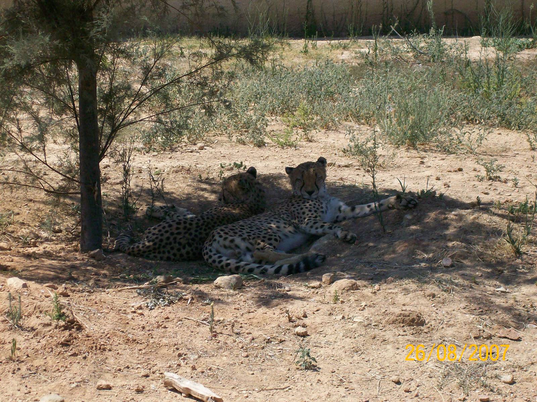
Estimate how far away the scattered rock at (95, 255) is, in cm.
757.0
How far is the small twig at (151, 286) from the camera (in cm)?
709.2
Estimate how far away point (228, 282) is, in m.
7.083
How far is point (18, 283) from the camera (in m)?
7.078
